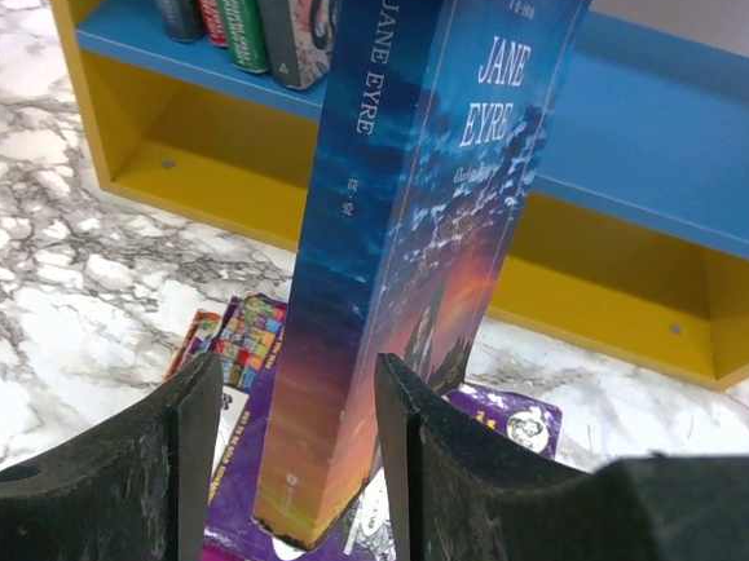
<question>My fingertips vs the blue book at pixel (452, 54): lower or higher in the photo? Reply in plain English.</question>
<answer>The fingertips are lower in the photo.</answer>
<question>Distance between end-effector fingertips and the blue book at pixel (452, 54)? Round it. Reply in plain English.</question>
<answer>The blue book at pixel (452, 54) is located 9 centimetres from the end effector's fingertips.</answer>
